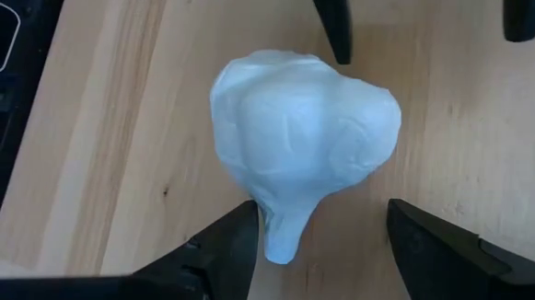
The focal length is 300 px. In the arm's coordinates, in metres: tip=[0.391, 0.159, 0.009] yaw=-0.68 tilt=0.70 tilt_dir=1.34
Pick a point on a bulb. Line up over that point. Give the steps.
Bulb: at (299, 144)
Going straight down, the gripper lands at: (323, 214)
Error right in the picture ≈ 0.005 m, after correcting for the viewing angle (in raw pixels, the point is left of the landing spot)
Error up in the picture ≈ 0.014 m
Picture right, in the arm's axes = (cos(yaw), sin(yaw)) = (cos(-0.68), sin(-0.68)) = (0.778, -0.629)
Picture up, in the arm's axes = (-sin(yaw), cos(yaw)) = (0.629, 0.778)
Move = error right × picture right + error up × picture up = 0.005 × (0.778, -0.629) + 0.014 × (0.629, 0.778) = (0.013, 0.008) m
Goal = tip + move = (0.391, 0.159) + (0.013, 0.008) = (0.404, 0.167) m
Length of the move = √(0.013² + 0.008²) = 0.015 m
Lined up already (within 0.02 m)? 0.015 < 0.02, so yes
